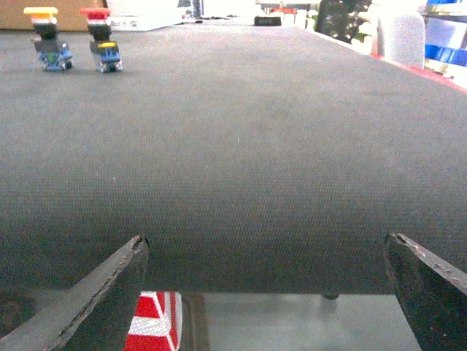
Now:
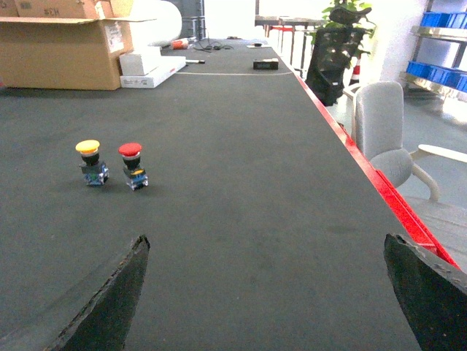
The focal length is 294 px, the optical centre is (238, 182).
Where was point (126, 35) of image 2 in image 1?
out of view
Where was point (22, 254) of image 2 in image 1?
out of view
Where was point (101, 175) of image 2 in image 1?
[61, 56]
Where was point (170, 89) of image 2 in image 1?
[162, 31]
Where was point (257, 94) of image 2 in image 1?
[259, 32]
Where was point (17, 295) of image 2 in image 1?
out of view
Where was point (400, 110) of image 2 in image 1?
[422, 45]
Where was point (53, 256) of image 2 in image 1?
out of view
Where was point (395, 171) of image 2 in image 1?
hidden
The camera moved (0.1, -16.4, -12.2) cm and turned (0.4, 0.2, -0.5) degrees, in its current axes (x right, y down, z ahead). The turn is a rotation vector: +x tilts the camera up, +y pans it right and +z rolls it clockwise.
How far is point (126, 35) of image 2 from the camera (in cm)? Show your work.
Same point in image 1: out of view, so can't triangulate
Estimated depth ~ 120.8 cm
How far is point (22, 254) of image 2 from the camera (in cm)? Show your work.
Same point in image 1: out of view, so can't triangulate
Estimated depth ~ 39.1 cm
